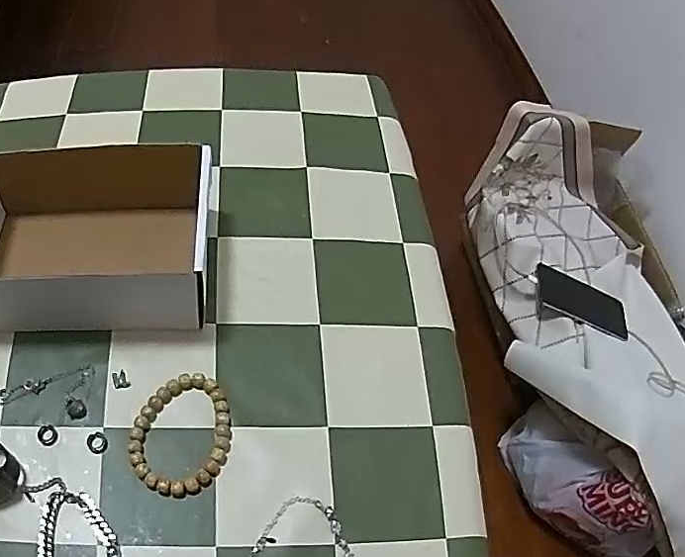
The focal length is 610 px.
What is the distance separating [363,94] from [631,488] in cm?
53.8

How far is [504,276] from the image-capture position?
83.1 centimetres

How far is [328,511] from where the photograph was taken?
1.161 feet

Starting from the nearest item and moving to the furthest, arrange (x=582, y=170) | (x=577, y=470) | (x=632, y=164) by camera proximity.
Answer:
(x=577, y=470) → (x=582, y=170) → (x=632, y=164)

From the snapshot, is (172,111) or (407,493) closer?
(407,493)

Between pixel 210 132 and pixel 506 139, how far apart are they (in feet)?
1.65

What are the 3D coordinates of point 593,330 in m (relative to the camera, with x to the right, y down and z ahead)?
(0.337, 0.058, 0.769)

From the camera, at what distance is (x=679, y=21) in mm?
828

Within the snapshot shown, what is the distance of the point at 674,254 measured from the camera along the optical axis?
0.88m

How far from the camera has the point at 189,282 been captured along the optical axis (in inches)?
14.30

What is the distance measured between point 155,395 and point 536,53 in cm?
126.5

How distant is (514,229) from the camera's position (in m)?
0.83

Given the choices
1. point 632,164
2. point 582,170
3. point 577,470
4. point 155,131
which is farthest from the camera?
point 632,164

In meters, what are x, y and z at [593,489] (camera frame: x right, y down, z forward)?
(0.323, 0.249, 0.691)

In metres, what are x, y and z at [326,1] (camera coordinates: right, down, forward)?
(-0.024, -0.739, 1.501)

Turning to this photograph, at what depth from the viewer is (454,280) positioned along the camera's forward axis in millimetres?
1033

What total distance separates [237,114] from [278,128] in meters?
0.04

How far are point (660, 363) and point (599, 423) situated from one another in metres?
0.17

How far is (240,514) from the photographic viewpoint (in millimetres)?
344

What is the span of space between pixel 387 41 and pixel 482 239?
2.537ft

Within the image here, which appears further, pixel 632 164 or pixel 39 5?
pixel 39 5

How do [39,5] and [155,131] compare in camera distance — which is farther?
[39,5]

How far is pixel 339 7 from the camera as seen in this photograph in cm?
149.0
